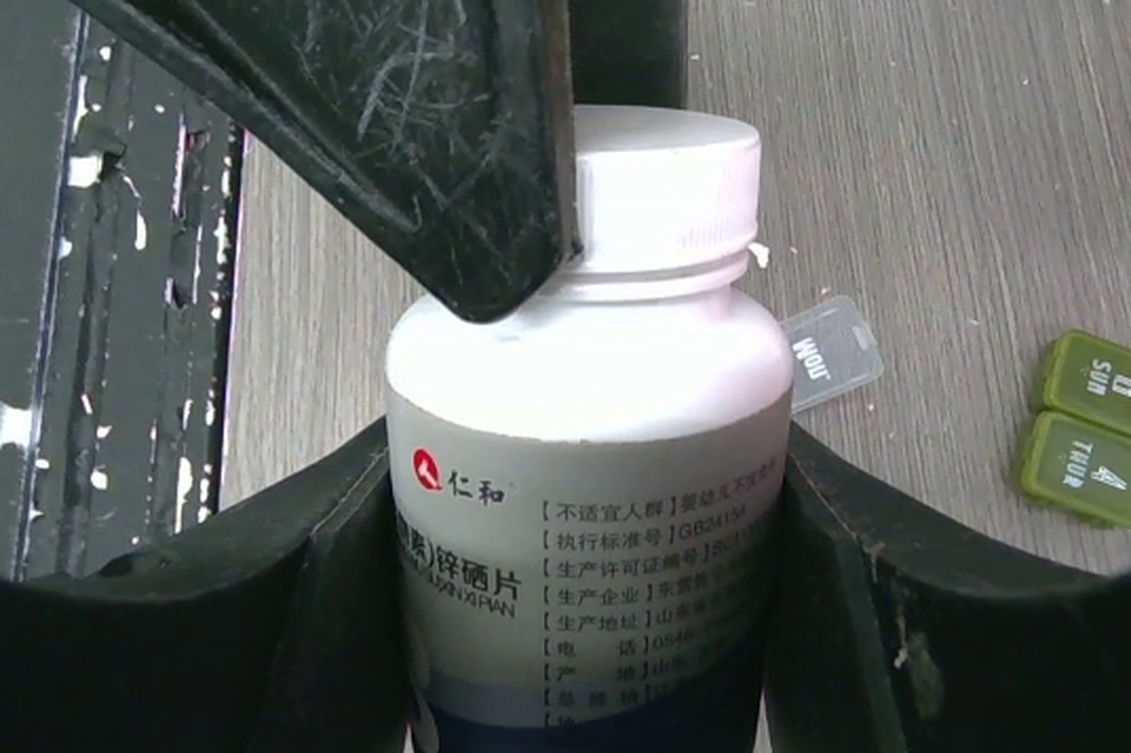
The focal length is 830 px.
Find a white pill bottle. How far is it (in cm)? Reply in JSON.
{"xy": [591, 439], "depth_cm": 8.8}
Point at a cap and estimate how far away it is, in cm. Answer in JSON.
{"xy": [665, 186], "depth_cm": 8.7}
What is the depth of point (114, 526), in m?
0.28
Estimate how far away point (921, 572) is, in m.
0.07
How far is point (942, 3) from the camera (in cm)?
33.2
